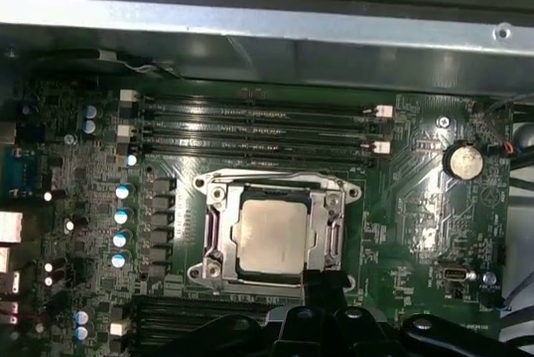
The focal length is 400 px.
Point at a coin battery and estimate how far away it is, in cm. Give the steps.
Pixel: (464, 159)
Endpoints: (442, 161), (483, 161)
Size in the image = 483 - 442 = 41 px
Actual size ≈ 2.4 cm
Depth = focal length * actual size / size in the image = 400 * 2.4 / 41 = 23.4 cm
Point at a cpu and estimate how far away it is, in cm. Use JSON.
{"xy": [271, 236], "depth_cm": 23.7}
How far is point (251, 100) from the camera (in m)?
0.244
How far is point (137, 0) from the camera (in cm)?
9.3
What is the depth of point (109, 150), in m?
0.246
